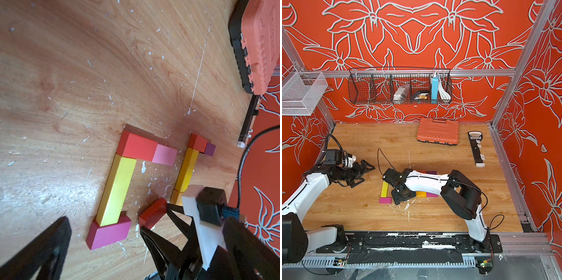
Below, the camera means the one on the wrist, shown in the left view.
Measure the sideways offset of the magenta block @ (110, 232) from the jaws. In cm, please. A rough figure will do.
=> 5 cm left
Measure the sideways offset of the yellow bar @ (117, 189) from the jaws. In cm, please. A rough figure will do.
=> 4 cm left
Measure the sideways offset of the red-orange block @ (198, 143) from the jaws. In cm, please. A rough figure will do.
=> 11 cm right
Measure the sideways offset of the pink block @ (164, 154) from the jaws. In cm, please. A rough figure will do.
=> 3 cm right
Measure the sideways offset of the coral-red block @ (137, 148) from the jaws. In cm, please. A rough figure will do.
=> 1 cm left
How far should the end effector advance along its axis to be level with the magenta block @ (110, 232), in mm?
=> around 73 mm
